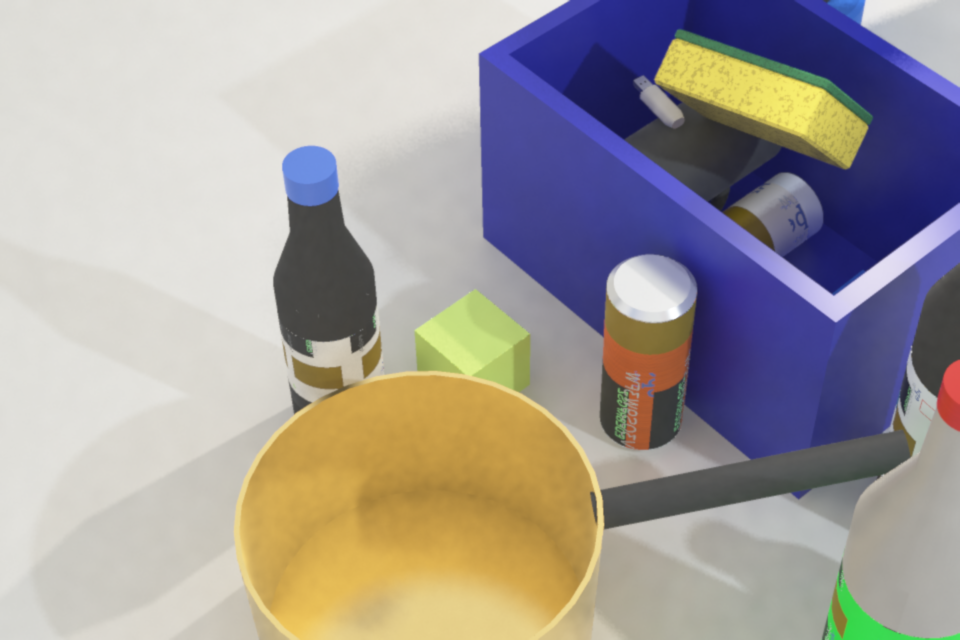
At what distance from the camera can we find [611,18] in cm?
116.2

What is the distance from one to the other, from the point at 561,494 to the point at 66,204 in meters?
0.46

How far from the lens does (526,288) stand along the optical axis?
1.21 meters

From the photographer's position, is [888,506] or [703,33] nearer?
[888,506]

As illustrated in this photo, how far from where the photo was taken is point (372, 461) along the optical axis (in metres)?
1.06

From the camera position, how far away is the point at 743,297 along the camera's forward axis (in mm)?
1017

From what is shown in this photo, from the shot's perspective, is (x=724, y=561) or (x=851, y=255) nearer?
(x=724, y=561)

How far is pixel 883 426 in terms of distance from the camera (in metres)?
1.11

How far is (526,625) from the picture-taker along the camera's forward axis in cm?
102.8

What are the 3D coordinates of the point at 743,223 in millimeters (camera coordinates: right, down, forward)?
(176, -65, 1171)

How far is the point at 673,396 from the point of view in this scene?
3.529ft

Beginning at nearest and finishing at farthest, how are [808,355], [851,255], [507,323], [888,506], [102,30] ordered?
[888,506] < [808,355] < [507,323] < [851,255] < [102,30]

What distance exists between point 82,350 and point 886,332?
0.53 m

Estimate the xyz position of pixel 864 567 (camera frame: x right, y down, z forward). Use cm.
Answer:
(18.5, 11.9, 84.4)

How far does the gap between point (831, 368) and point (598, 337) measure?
0.22 m

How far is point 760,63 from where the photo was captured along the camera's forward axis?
106.4 cm

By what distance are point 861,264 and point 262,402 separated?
42.2cm
